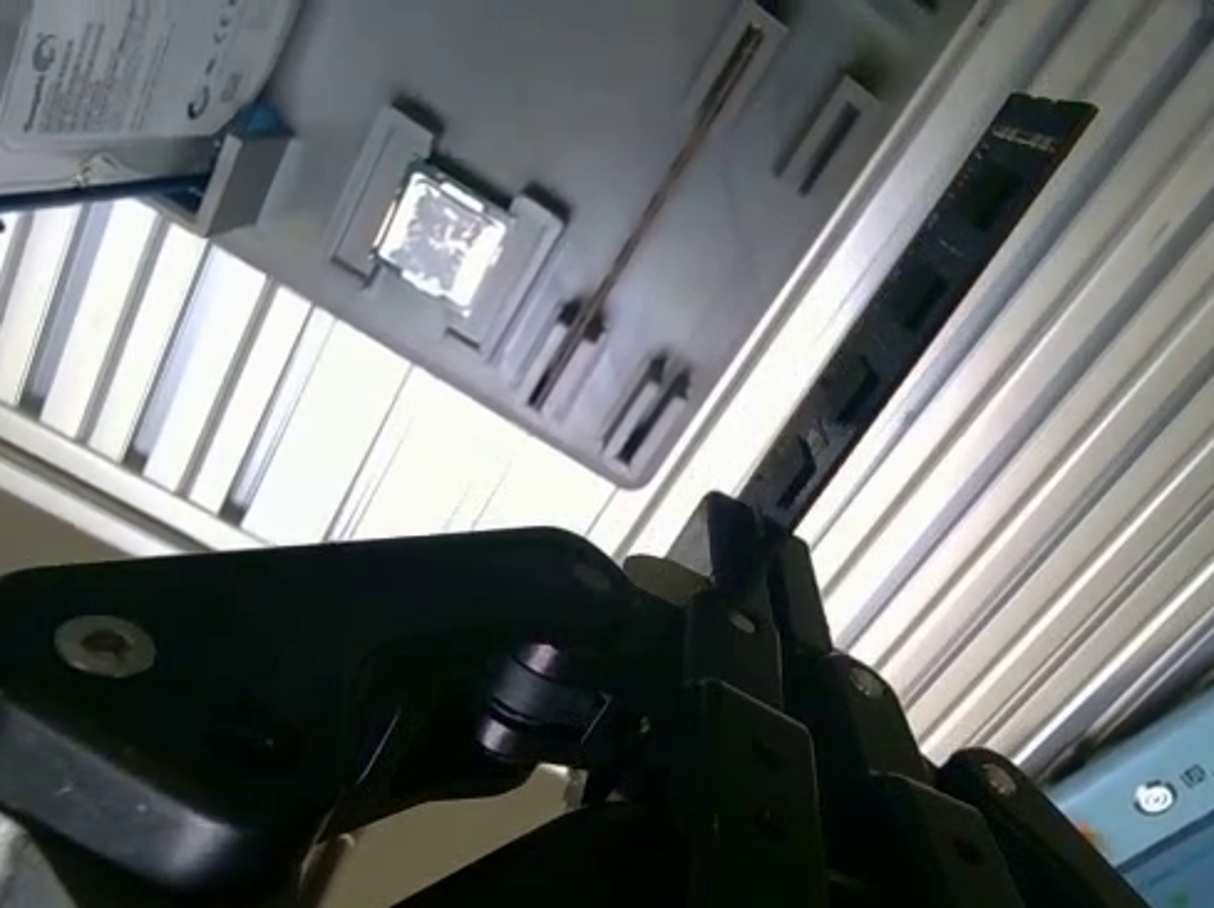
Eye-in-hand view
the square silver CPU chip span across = 3.6 centimetres.
